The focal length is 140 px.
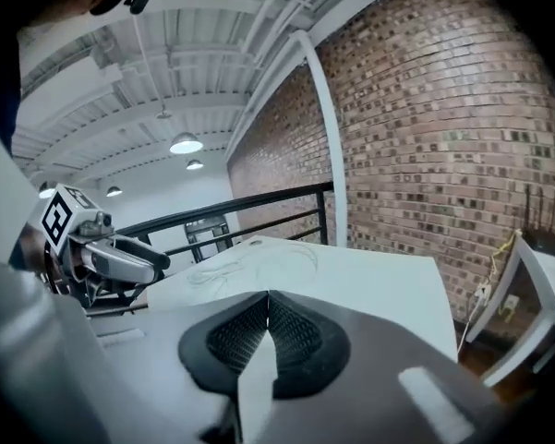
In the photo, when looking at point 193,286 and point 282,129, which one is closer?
point 193,286

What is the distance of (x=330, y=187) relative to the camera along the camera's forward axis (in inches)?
47.75

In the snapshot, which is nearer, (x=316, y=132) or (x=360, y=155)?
(x=360, y=155)

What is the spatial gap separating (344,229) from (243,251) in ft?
2.861

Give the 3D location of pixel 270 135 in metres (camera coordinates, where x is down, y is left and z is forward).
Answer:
(-1.309, 0.105, 1.885)

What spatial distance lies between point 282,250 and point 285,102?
175.3cm

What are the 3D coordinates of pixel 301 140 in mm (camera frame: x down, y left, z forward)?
(-900, -270, 1397)

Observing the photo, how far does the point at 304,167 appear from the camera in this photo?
1497 mm

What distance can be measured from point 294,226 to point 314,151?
1.074 metres

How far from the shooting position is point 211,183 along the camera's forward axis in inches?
183.38

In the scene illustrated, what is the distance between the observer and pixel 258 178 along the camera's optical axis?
2.681 meters

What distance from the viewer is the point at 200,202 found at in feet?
14.963

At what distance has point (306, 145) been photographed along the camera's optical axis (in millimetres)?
1367

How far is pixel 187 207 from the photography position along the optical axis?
433.4 cm

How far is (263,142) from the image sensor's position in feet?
6.904

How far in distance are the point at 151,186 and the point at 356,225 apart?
5.666 meters

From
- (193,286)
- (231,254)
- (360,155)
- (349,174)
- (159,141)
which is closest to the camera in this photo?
(193,286)

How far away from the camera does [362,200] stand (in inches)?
39.60

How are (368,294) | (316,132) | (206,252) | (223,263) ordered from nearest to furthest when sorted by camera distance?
1. (368,294)
2. (223,263)
3. (316,132)
4. (206,252)

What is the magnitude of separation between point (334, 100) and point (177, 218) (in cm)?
146.3

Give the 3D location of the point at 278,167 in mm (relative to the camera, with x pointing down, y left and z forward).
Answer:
(-804, -16, 1960)

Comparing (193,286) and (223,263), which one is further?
(223,263)

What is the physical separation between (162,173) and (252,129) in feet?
12.232
